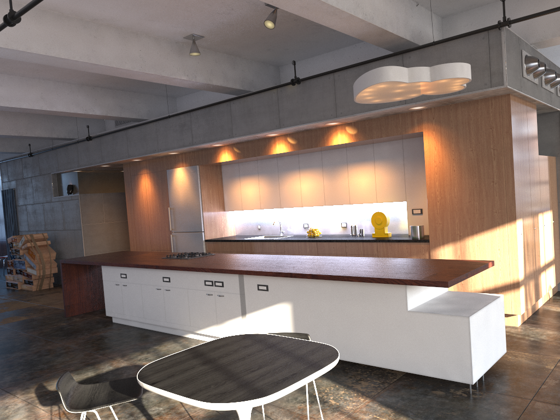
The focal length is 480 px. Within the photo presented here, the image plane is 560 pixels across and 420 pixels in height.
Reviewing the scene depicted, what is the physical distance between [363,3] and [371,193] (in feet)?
10.1

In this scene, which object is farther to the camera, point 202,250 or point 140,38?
point 202,250

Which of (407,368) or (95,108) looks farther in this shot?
(95,108)

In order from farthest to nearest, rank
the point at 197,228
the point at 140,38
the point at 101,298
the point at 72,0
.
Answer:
the point at 197,228
the point at 101,298
the point at 140,38
the point at 72,0

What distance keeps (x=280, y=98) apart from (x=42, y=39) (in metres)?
3.06

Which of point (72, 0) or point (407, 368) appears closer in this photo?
point (407, 368)

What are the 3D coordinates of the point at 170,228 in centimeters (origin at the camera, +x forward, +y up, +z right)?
(958, -16, -258)

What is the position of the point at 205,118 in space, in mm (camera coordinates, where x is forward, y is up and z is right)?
(8069, 1703, -1589)

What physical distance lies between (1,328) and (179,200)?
142 inches

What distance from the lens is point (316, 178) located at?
26.3 feet

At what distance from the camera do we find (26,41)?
5.16 meters

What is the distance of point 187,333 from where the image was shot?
6.30 m

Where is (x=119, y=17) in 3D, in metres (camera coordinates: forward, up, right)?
(5.70, 2.39, -2.13)

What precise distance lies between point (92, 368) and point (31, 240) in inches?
282

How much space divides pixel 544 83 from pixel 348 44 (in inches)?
111

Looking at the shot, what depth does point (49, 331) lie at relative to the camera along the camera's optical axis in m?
7.14

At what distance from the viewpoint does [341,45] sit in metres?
7.38

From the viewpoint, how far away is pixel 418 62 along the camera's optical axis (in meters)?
5.65

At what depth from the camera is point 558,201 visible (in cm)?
730

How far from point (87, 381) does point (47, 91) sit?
17.7ft

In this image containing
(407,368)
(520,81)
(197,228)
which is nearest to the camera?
(407,368)

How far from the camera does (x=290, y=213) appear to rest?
8.74 m

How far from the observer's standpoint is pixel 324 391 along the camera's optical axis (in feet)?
13.9
